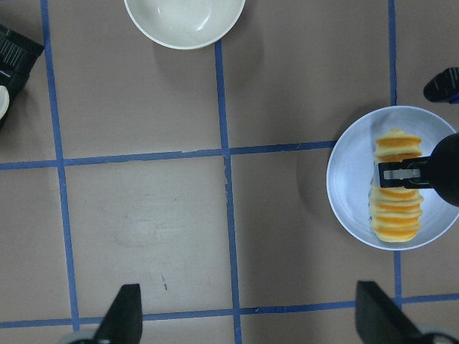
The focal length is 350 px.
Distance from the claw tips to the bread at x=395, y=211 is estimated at 39 cm.
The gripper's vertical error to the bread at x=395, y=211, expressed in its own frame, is 4 cm down.
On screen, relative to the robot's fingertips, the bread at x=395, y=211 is higher.
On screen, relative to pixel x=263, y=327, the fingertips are higher.
